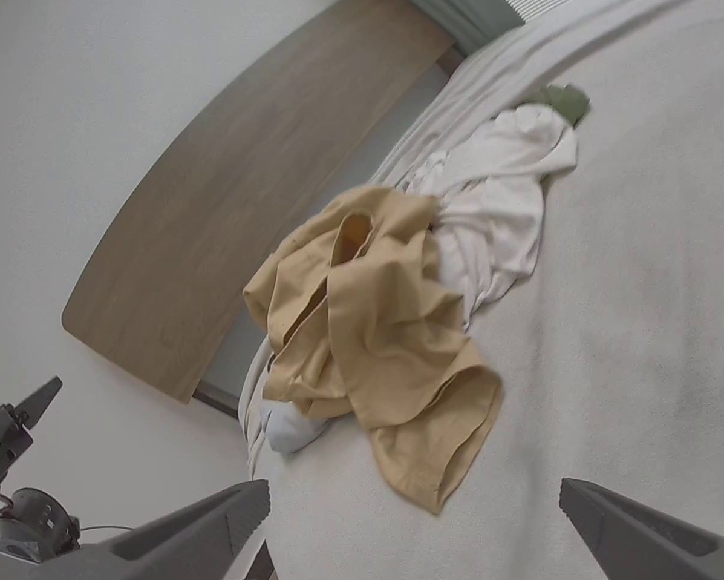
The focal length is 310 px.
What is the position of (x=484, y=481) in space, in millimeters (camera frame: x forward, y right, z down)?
(150, 68, 109)

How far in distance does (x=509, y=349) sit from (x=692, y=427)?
0.12 metres

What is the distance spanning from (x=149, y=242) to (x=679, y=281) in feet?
2.99

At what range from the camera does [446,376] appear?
0.20 metres

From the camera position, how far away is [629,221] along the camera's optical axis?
16.3cm

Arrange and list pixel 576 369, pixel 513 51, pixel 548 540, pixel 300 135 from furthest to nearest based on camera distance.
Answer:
pixel 300 135 > pixel 513 51 > pixel 576 369 > pixel 548 540

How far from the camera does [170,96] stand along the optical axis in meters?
0.76

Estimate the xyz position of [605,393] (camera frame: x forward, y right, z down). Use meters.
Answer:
(0.123, 0.122, 0.050)

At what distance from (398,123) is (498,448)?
1.06m

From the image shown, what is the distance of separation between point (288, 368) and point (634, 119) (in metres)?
0.38

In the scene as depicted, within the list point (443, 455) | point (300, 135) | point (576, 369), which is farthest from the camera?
point (300, 135)

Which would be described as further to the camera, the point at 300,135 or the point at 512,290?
the point at 300,135

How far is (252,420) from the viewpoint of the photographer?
58.6 centimetres

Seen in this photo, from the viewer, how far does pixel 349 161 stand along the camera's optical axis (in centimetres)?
91.4

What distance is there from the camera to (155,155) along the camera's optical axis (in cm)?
74.5

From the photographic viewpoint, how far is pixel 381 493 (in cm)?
20.6

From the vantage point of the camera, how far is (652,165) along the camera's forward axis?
165 millimetres

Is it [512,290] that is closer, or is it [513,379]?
[513,379]

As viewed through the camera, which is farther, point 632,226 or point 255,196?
point 255,196

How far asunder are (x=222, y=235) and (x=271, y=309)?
21.19 inches

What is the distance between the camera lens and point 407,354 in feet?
0.80

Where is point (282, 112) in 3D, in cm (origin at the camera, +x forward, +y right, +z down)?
(81.7, -22.7, -48.5)

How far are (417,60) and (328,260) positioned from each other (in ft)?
3.37
